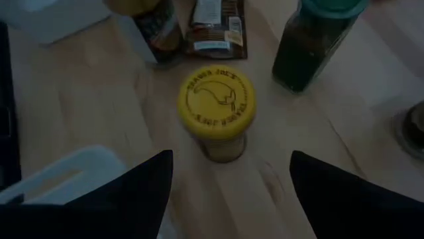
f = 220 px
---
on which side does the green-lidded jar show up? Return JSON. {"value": "right"}
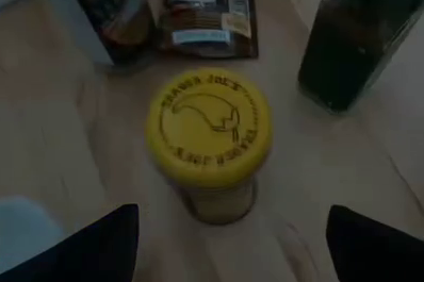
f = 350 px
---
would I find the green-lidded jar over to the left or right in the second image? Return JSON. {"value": "right"}
